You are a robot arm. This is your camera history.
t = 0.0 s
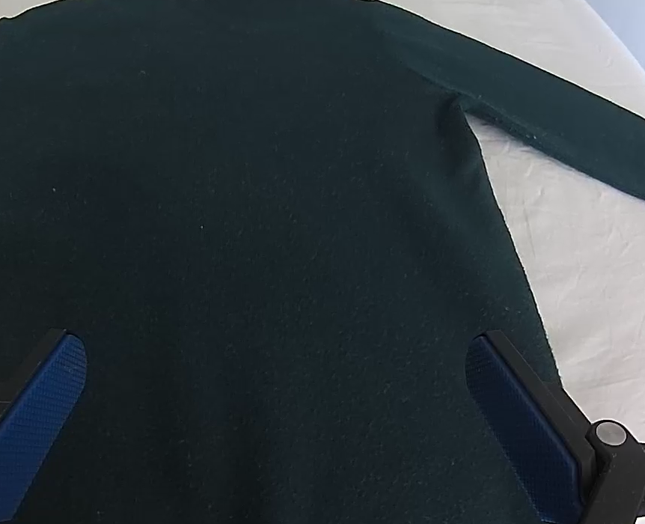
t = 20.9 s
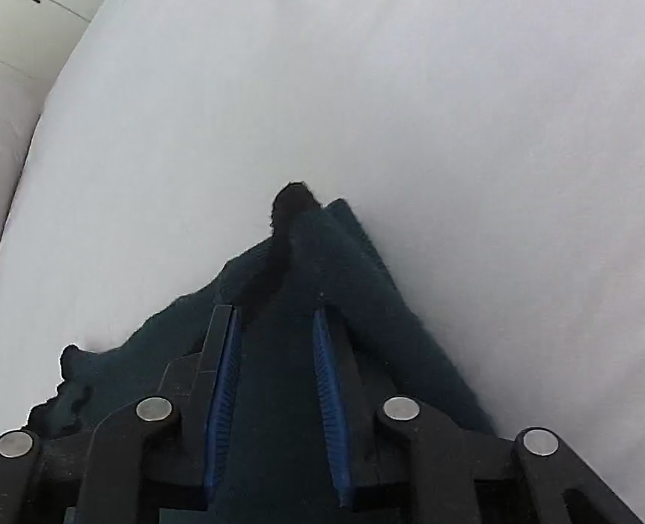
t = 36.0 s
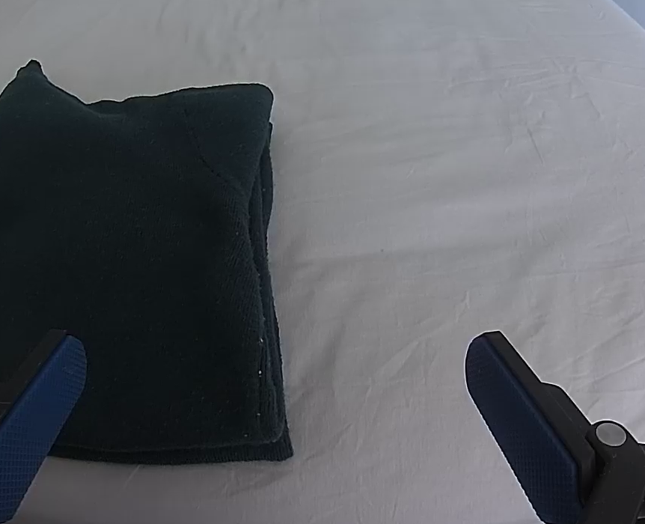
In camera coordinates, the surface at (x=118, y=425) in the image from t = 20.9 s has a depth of 72 mm.
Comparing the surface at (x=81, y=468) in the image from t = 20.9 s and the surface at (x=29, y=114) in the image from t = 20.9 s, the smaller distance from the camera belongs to the surface at (x=81, y=468) in the image from t = 20.9 s.
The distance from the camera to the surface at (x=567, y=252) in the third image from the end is 252 mm.
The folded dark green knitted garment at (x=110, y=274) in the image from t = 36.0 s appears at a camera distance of 226 mm.
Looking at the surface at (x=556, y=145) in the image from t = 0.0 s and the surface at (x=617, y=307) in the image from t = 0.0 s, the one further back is the surface at (x=556, y=145) in the image from t = 0.0 s.
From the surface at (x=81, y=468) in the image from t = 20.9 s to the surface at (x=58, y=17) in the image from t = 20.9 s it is 1781 mm.
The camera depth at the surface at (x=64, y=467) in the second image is 65 mm.
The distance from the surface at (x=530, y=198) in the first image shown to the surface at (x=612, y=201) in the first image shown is 77 mm.
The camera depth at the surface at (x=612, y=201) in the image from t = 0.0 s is 281 mm.
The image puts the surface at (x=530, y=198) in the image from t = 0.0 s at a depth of 269 mm.
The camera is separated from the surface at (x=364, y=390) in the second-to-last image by 91 mm.
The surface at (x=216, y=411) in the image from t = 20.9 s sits 82 mm from the camera.
